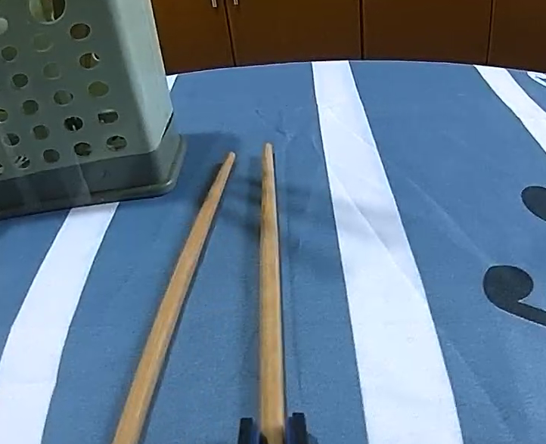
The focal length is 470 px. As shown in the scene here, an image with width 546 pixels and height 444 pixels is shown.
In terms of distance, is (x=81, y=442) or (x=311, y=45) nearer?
(x=81, y=442)

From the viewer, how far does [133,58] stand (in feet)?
0.60

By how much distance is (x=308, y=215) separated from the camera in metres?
0.20

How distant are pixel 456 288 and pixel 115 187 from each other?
164 millimetres

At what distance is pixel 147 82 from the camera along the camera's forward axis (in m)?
0.20

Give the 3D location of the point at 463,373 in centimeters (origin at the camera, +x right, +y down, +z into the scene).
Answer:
(6.1, 4.5, 13.2)

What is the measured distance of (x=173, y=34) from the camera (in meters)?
1.26

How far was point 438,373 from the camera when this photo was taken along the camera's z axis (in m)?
0.13

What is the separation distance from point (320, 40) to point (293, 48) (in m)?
0.08

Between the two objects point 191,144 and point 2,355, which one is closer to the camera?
point 2,355

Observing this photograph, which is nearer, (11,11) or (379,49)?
(11,11)

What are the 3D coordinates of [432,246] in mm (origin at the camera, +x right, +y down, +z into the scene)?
(63, 8, 178)

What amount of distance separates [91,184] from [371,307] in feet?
0.49

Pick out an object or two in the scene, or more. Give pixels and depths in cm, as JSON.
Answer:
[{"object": "single wooden chopstick", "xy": [269, 296], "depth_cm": 16.2}]

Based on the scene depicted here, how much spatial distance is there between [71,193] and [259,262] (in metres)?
0.11

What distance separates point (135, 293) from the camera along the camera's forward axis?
0.17 meters

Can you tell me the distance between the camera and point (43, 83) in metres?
0.18

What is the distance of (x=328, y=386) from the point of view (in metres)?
0.13
